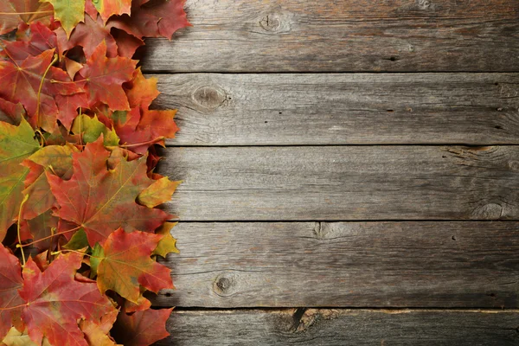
Operator: Depth to the maple leaf seen at 105,195, please. I need it in cm. Roughly is fine.
Robot: approx. 77 centimeters
Operator: what is distance of the leaf stem seen at 18,227 to the camera
I need it in cm. Roughly is fine.
Robot: approx. 76 centimeters
Operator: How far away does the surface at 113,91 sit from the point where this was shot? I need it in cm. Roughly is fine.
Robot: approx. 79 centimeters
Operator: For this image, determine the depth of the surface at 363,126. I need it in cm. Roughly is fine.
Robot: approx. 85 centimeters
Operator: From this vantage point, how far off is the surface at 406,173? I need it in cm. Roughly is fine.
Robot: approx. 85 centimeters
Operator: The leaf stem seen at 18,227 from the maple leaf seen at 105,195, distance? I need it in cm. Roughly is fine.
Robot: approx. 10 centimeters
Operator: Guess how far the surface at 211,144 is from the lens. I need it in cm. Roughly is fine.
Robot: approx. 86 centimeters
